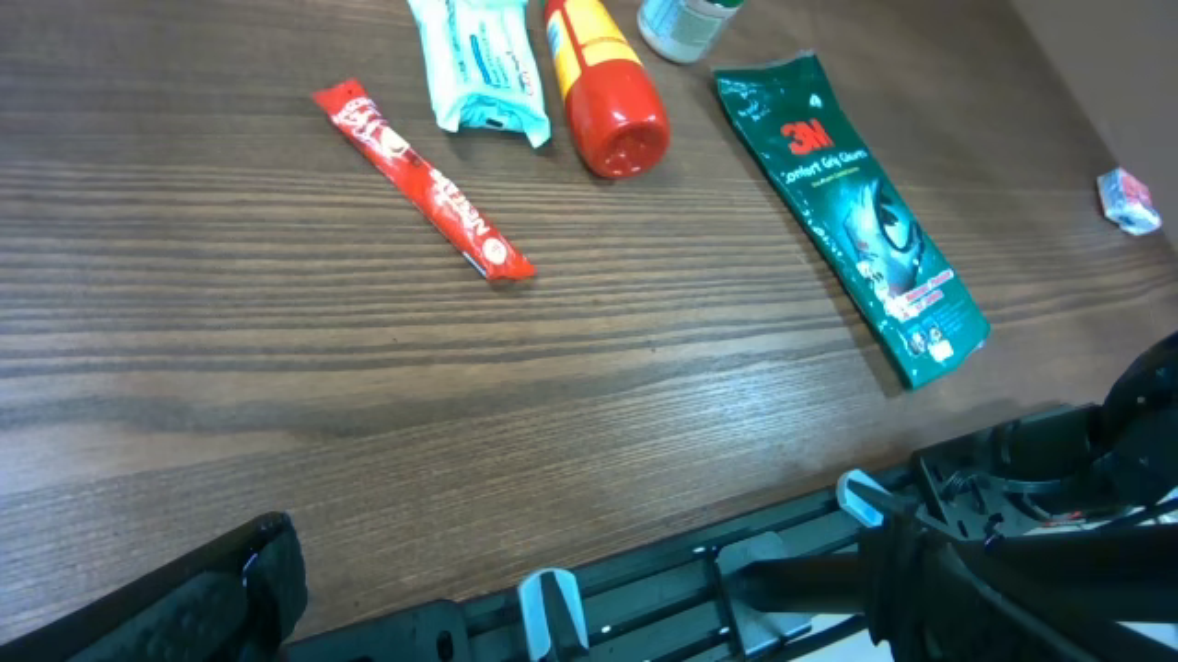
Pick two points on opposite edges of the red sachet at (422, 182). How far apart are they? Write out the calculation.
Actual size ~ 14.7 cm
Edge pixels: (333, 88), (513, 278)
Apparent size = sqrt((513 - 333)**2 + (278 - 88)**2) = 262 px
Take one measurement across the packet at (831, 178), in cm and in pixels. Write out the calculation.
Actual size ~ 28.8 cm
Edge pixels: (759, 67), (954, 368)
Apparent size = sqrt((954 - 759)**2 + (368 - 67)**2) = 359 px
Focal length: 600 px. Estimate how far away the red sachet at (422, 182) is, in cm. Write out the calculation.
Distance = focal length * actual size / apparent size = 600 * 14.7 / 262 = 33.7 cm
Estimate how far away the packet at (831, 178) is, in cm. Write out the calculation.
Distance = focal length * actual size / apparent size = 600 * 28.8 / 359 = 48.1 cm
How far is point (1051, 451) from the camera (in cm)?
37.3
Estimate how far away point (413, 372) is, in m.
0.302
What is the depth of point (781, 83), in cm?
50.1
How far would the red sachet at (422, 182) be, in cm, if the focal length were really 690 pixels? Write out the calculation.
Distance = focal length * actual size / apparent size = 690 * 14.7 / 262 = 38.7 cm
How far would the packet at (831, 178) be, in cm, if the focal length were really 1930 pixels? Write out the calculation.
Distance = focal length * actual size / apparent size = 1930 * 28.8 / 359 = 154.8 cm
